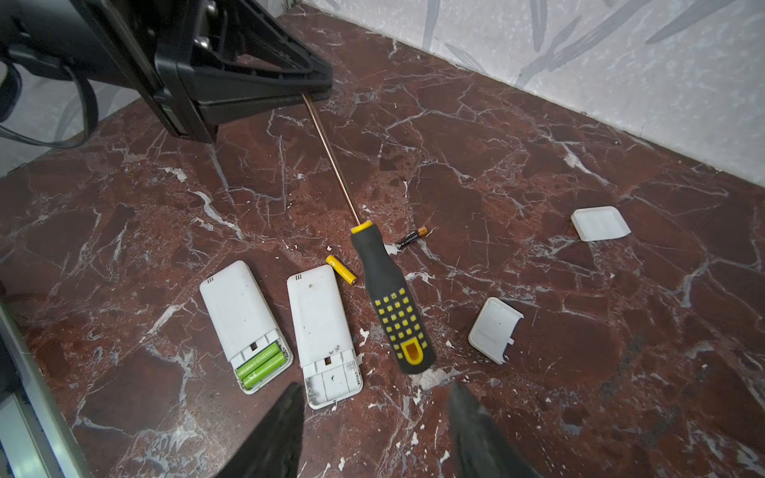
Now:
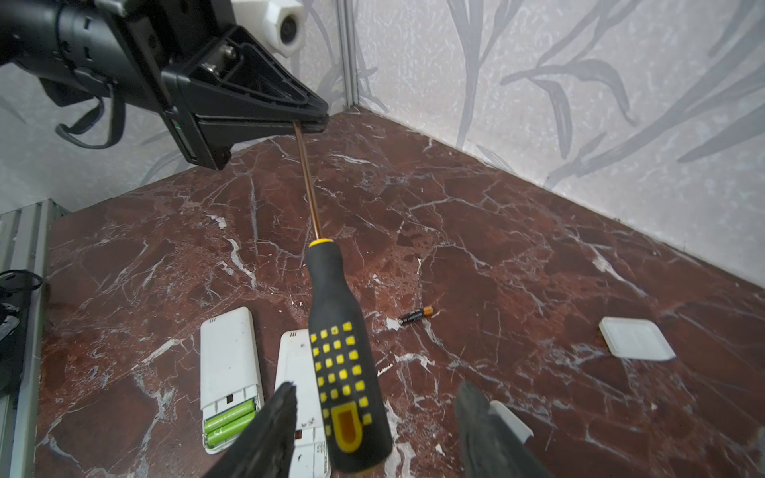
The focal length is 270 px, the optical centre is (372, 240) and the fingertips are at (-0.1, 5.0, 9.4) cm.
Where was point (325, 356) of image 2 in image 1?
[390, 313]
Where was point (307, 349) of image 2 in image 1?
[318, 289]
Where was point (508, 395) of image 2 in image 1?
[500, 290]
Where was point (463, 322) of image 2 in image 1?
[455, 236]
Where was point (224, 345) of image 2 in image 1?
[231, 300]
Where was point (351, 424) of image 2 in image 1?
[415, 349]
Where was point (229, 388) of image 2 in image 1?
[250, 337]
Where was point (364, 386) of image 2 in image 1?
[419, 326]
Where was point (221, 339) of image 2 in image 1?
[226, 296]
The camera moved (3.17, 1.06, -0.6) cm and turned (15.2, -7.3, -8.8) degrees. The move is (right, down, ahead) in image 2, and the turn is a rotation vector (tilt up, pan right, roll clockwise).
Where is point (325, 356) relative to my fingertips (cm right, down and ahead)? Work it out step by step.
Same point in image 1: (390, 313)
Lens distortion: small
Without the rotation = (390, 313) rotated by (-15.2, 7.3, 8.8) degrees = (410, 405)
Parallax in x = 410 - 325 = 85 px
Pixels from centre = 410 - 372 = 38 px
Depth = (focal length × move right - pixels from centre × move ahead) / parallax = (270 × 3.17 - 38 × (-0.6)) / 85 = (855.9 - (-22.8)) / 85 = 878.7 / 85 = 10.3 cm
Right of the camera ≈ -1.8 cm
Down from the camera ≈ 4.1 cm
Offset = (right, down, depth) - fingertips = (-1.8, 4.1, 10.3) - (-0.1, 5.0, 9.4) = (-1.7, -0.9, 0.9) cm
Would the fingertips close on that exact spot? maybe
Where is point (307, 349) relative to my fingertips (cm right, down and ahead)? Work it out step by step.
Same point in image 1: (318, 289)
Lens distortion: small
Without the rotation = (318, 289) rotated by (-15.2, 7.3, 8.8) degrees = (337, 360)
Parallax in x = 337 - 307 = 30 px
Pixels from centre = 337 - 372 = -35 px
Depth = (focal length × move right - pixels from centre × move ahead) / parallax = (270 × 3.17 - (-35) × (-0.6)) / 30 = (855.9 - 21) / 30 = 834.9 / 30 = 27.8 cm
Right of the camera ≈ -6.7 cm
Down from the camera ≈ 10.5 cm
Offset = (right, down, depth) - fingertips = (-6.7, 10.5, 27.8) - (-0.1, 5.0, 9.4) = (-6.6, 5.5, 18.4) cm
Would the fingertips close on that exact spot? no
